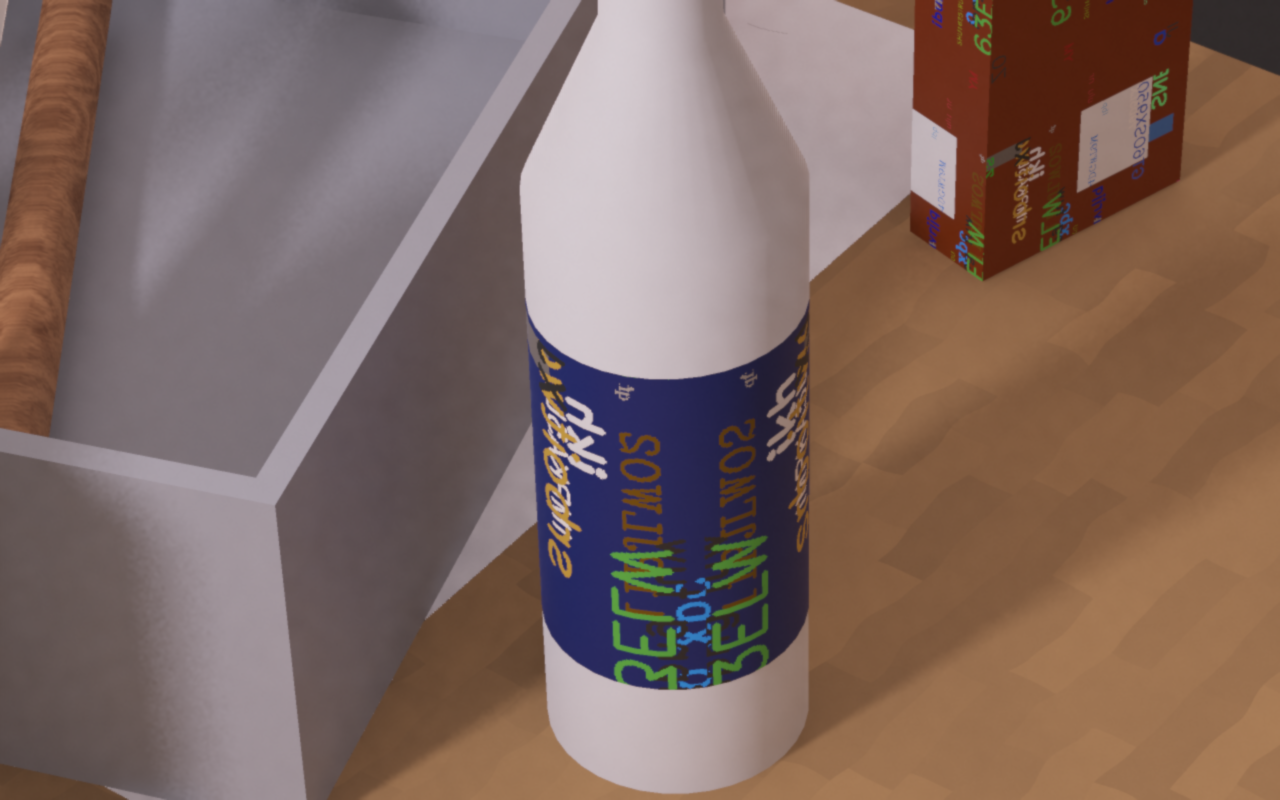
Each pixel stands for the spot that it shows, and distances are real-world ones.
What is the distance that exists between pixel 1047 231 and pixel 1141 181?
4.3 centimetres

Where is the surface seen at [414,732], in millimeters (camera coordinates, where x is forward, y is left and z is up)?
(1157, 65, -96)

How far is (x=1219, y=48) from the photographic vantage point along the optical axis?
2665 millimetres

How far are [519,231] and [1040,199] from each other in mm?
195

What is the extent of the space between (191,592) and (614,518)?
0.116m

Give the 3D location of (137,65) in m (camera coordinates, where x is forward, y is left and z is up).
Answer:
(1.425, 0.179, 0.119)

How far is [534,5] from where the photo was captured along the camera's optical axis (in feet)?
4.661

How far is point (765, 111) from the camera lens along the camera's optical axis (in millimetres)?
1027

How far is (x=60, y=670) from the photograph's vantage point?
1.118 meters

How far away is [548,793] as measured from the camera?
1.136m

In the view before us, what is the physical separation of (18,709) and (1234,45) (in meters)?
1.669

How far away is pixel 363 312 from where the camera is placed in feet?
3.661

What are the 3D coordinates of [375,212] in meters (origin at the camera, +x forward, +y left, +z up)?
(1.352, 0.089, 0.063)

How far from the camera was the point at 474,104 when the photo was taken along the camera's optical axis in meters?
1.401

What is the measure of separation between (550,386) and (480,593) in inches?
6.10

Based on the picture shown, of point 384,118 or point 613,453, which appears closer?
point 613,453

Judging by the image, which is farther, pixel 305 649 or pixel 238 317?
pixel 238 317

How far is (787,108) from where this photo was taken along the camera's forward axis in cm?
139.9

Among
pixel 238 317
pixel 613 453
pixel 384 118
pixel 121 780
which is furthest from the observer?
pixel 384 118

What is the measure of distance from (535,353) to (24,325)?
0.260 m

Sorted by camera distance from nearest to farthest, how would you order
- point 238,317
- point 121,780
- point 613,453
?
point 613,453 → point 121,780 → point 238,317

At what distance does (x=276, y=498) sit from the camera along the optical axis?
105.4 cm
